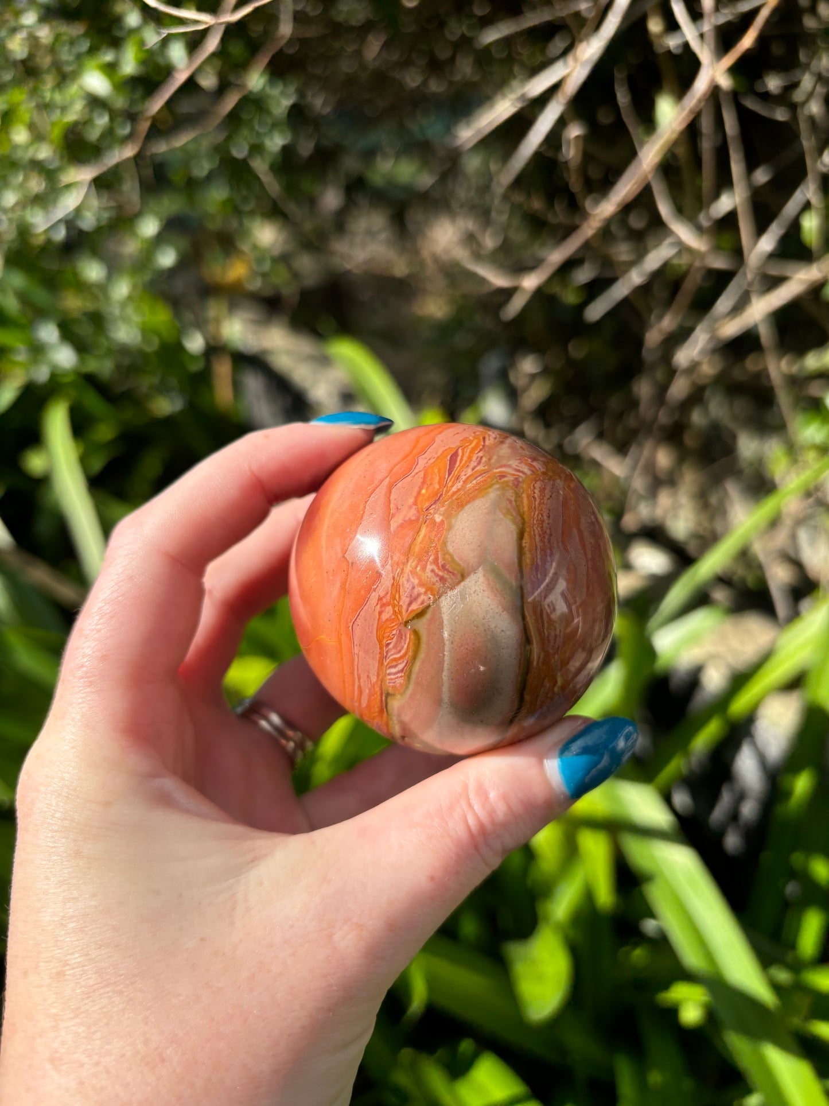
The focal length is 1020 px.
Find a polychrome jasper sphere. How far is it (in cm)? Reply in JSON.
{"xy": [453, 588], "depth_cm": 17.1}
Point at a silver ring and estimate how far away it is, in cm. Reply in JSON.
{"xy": [276, 728], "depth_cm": 23.8}
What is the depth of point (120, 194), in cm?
32.0
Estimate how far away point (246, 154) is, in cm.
32.1
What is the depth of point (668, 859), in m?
0.213
